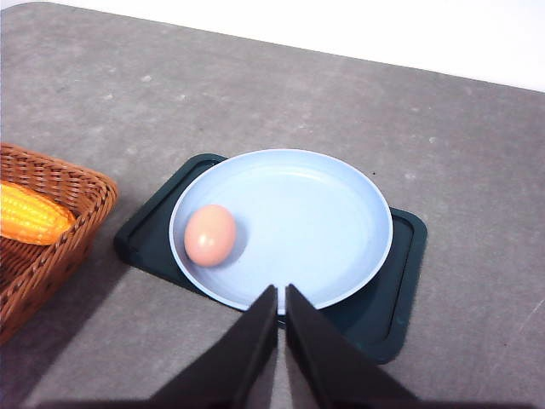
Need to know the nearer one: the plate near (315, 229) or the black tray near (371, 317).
The black tray

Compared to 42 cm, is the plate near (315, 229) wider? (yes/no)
No

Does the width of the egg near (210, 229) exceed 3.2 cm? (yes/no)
Yes

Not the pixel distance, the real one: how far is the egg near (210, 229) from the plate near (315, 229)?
Approximately 10.4 cm

